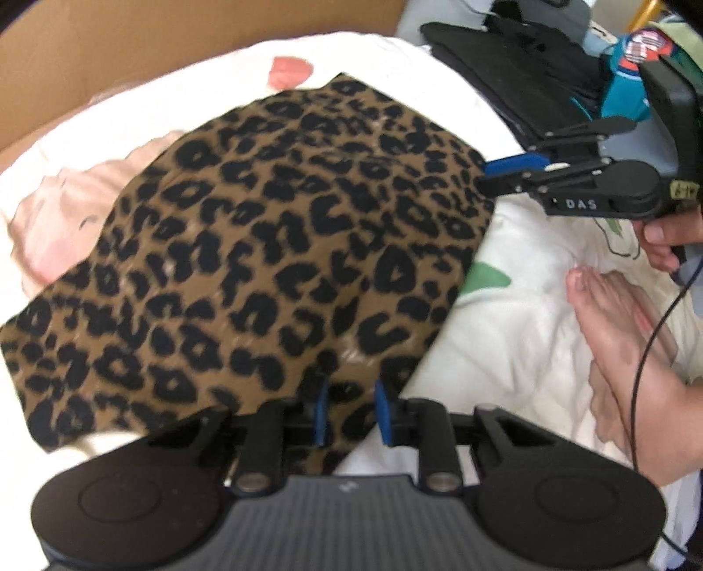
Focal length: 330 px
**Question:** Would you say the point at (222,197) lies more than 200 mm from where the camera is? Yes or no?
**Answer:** no

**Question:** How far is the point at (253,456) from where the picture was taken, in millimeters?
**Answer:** About 68 mm.

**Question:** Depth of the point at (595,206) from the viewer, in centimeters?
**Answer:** The camera is 14.7 cm from the point at (595,206).

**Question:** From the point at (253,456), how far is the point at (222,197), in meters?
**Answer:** Around 0.143 m.

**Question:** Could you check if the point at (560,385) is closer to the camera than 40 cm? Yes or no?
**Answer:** yes

